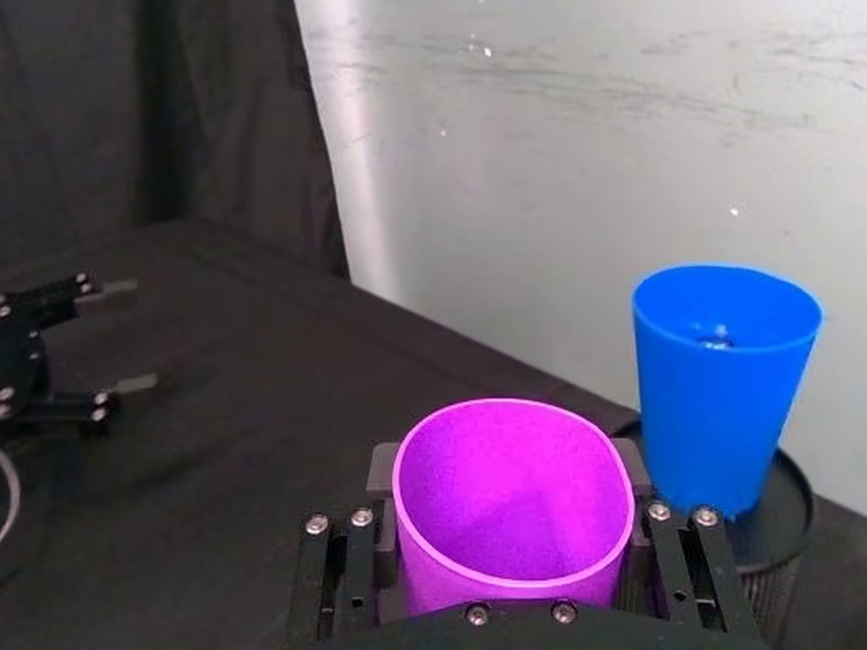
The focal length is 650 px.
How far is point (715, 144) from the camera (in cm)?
64.3
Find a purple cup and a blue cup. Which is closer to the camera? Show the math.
Purple cup: pixel (512, 492), depth ≈ 16.5 cm
Blue cup: pixel (753, 351), depth ≈ 20.0 cm
Compare the depths: 16.5 < 20.0
Closer: purple cup
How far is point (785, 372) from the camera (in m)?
0.207
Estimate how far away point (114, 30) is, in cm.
73.7
